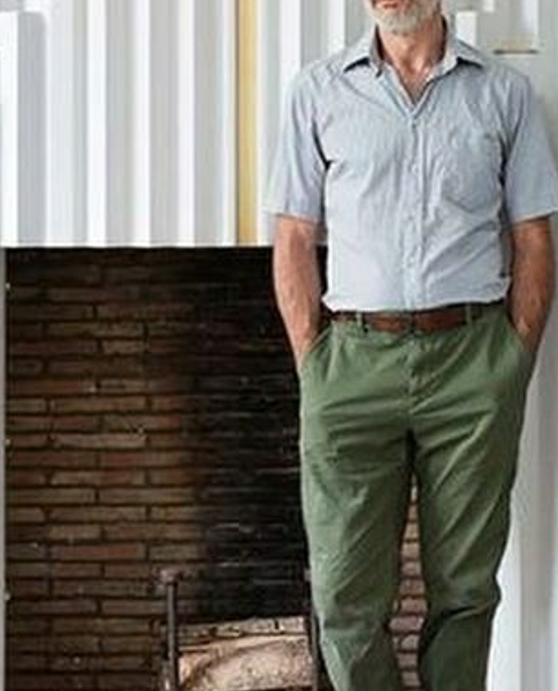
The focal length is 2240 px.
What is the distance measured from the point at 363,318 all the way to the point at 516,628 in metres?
0.71

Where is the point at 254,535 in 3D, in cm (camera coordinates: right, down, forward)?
(-6, 42, 504)

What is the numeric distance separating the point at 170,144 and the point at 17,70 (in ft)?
1.08

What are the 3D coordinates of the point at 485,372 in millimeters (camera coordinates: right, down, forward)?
(382, 50, 4154)

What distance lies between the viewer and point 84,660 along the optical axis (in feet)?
16.6

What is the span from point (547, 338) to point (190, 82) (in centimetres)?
86

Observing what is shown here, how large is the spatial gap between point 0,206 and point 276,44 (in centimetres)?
62

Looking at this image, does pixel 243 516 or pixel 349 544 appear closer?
pixel 349 544

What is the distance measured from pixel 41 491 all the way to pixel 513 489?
1184 mm

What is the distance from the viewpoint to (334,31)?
14.3ft

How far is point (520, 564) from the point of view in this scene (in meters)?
4.42

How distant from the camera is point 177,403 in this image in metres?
5.01

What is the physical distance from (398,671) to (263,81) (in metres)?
1.16

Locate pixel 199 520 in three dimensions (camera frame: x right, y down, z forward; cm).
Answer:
(-18, 39, 503)

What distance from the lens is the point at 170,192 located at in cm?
435

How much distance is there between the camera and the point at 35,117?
4322mm

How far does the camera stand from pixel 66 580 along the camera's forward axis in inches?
199

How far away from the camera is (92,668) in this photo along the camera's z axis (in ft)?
16.6

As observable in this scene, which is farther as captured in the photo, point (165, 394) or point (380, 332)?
point (165, 394)

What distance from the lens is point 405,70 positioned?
421cm
